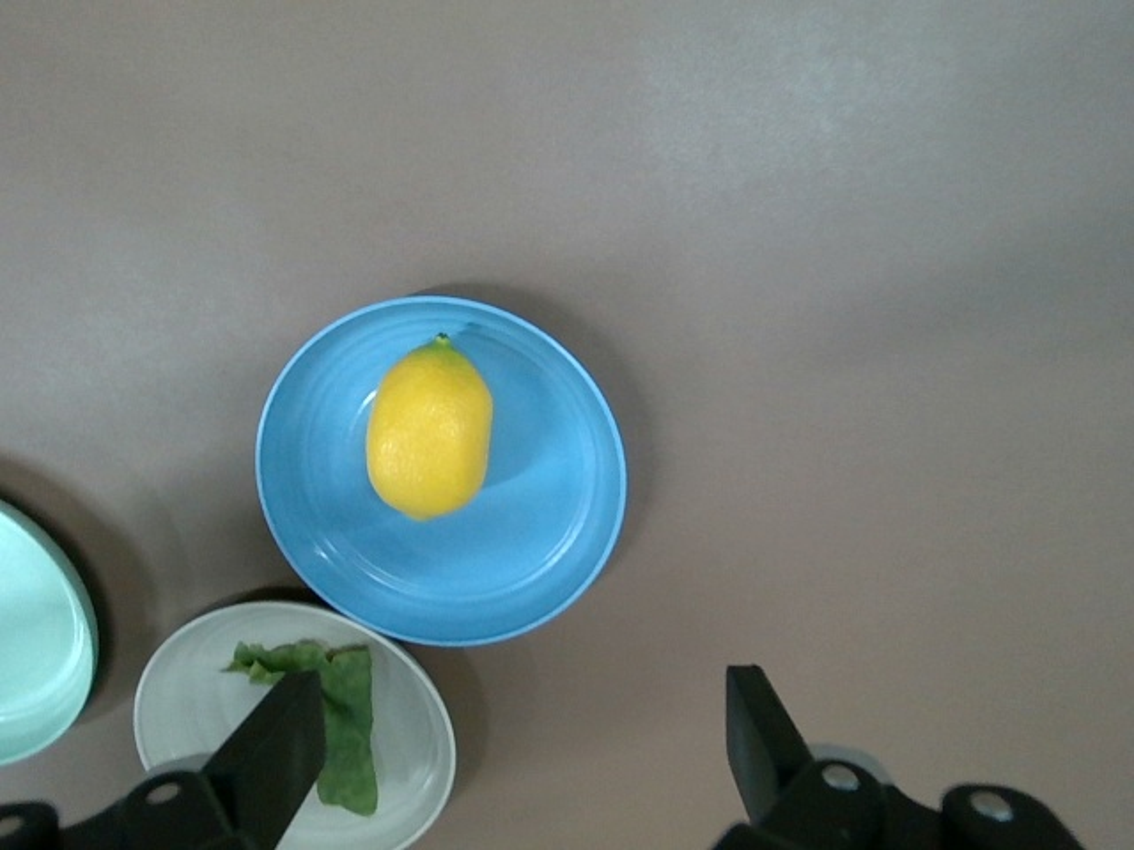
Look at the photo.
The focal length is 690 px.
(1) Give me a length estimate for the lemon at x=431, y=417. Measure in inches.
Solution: Maybe 3.6 inches.
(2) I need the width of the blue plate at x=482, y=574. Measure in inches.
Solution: Probably around 7.6 inches.
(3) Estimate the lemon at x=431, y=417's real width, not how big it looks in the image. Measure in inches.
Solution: 2.2 inches, roughly.
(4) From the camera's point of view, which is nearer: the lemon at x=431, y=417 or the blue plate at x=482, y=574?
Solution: Closer: the lemon
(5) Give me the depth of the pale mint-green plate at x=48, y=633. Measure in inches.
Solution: Close to 16.4 inches.
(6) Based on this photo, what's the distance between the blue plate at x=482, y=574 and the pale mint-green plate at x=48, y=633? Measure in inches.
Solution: About 10.9 inches.
